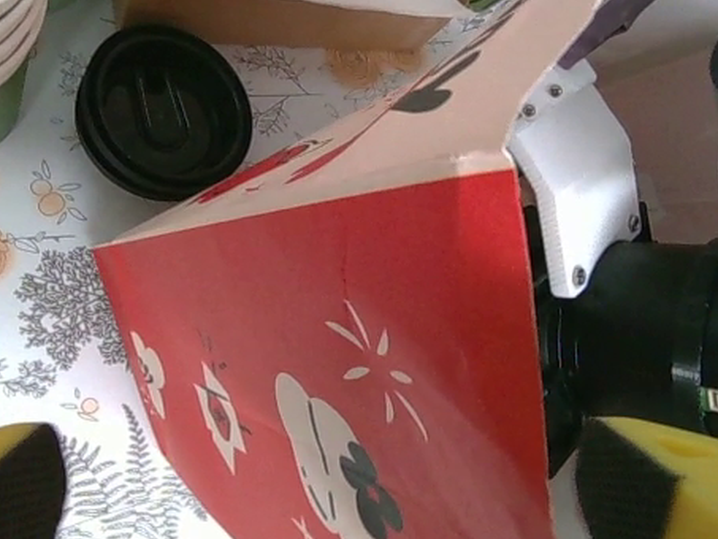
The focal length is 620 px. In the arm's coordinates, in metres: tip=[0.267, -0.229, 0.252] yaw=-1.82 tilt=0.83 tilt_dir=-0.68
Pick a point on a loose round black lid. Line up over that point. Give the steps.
Loose round black lid: pixel (164, 111)
Going straight down, the gripper lands at: (117, 421)
Offset right in the picture: about 0.009 m
Offset up in the picture: about 0.156 m
Picture right, in the arm's axes = (cos(yaw), sin(yaw)) = (cos(-1.82), sin(-1.82)) = (-0.247, -0.969)
Picture up, in the arm's axes = (-sin(yaw), cos(yaw)) = (0.969, -0.247)
Move = offset right * picture right + offset up * picture up = 0.009 * (-0.247, -0.969) + 0.156 * (0.969, -0.247) = (0.149, -0.047) m
New position = tip + move = (0.267, -0.229) + (0.149, -0.047) = (0.416, -0.276) m
Distance to move = sqrt(0.149^2 + (-0.047)^2) = 0.156 m
Lined up before the move (within 0.02 m)? 0.156 >= 0.02, so no
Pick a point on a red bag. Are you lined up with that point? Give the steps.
Red bag: pixel (349, 333)
Going straight down, the gripper lands at: (117, 421)
Offset right in the picture: about 0.010 m
Offset up in the picture: about 0.019 m
Picture right, in the arm's axes = (cos(yaw), sin(yaw)) = (cos(-1.82), sin(-1.82)) = (-0.247, -0.969)
Picture up, in the arm's axes = (-sin(yaw), cos(yaw)) = (0.969, -0.247)
Move = offset right * picture right + offset up * picture up = 0.010 * (-0.247, -0.969) + 0.019 * (0.969, -0.247) = (0.016, -0.014) m
New position = tip + move = (0.267, -0.229) + (0.016, -0.014) = (0.283, -0.243) m
Distance to move = sqrt(0.016^2 + (-0.014)^2) = 0.021 m
Lined up (within 0.02 m)? 0.021 >= 0.02, so no
